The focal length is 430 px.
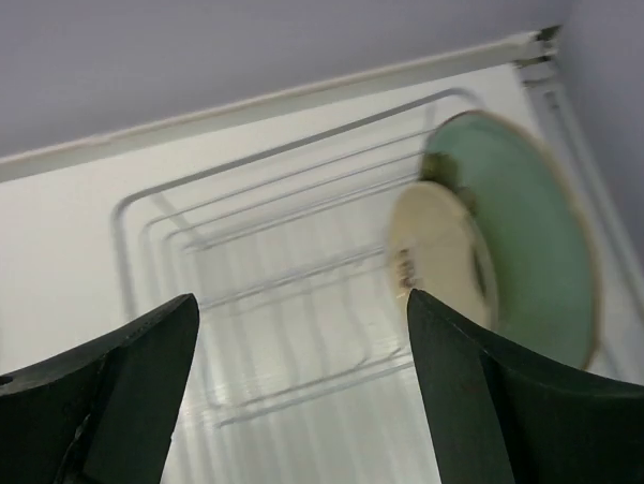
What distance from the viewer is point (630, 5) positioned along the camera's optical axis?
38.3cm

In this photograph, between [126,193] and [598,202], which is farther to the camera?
[126,193]

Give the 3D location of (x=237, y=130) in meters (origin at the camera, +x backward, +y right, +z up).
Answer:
(-0.482, -0.096, 0.127)

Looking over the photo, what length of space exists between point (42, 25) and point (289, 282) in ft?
1.032

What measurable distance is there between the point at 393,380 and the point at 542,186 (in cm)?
22.7

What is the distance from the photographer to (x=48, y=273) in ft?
1.477

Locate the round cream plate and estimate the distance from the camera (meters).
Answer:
(438, 261), 0.318 meters

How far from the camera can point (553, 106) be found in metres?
0.455

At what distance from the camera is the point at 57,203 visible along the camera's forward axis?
47.8 cm

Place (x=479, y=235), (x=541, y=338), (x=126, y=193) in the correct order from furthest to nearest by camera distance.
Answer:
(x=126, y=193)
(x=479, y=235)
(x=541, y=338)

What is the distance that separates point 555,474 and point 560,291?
0.613 feet

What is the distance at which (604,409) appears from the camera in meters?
0.047

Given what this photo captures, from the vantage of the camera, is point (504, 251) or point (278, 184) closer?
point (504, 251)

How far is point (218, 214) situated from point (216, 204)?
1.1cm

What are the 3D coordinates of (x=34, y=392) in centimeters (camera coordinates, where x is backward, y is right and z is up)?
(-6.6, -4.6, -2.4)

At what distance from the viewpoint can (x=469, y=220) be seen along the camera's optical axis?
27.4cm

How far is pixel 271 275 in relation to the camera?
16.65 inches

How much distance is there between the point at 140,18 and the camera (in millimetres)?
375
